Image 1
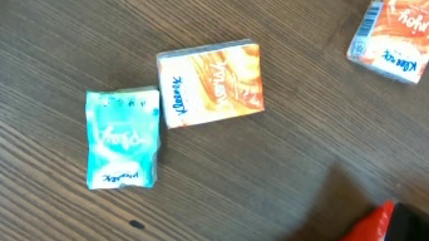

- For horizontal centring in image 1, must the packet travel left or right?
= right
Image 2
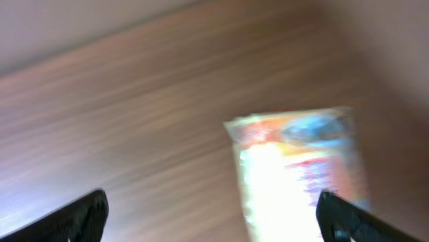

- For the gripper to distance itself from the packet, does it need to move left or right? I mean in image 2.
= left
